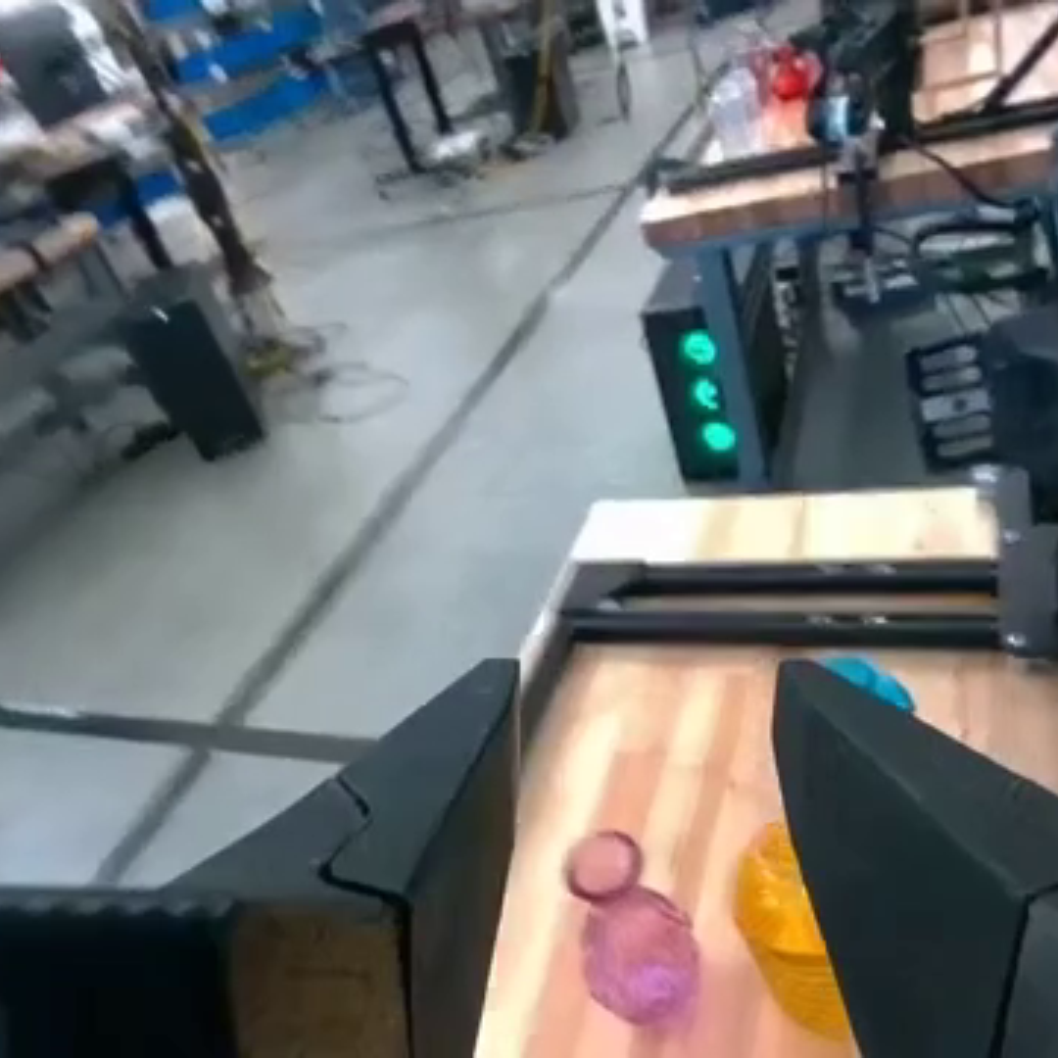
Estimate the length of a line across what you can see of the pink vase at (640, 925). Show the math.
Actual size: about 5.1 cm
Endpoints: (582, 937), (686, 917)
Size in the image = sqrt((686 - 582)^2 + (937 - 917)^2) = 106 px
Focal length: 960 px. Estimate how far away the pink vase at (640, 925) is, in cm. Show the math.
Depth = focal length * actual size / size in the image = 960 * 5.1 / 106 = 46.2 cm
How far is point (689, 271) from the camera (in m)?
2.296
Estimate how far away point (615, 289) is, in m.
3.769
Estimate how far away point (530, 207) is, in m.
5.037
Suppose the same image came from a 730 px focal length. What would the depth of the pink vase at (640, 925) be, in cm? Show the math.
Depth = focal length * actual size / size in the image = 730 * 5.1 / 106 = 35.1 cm
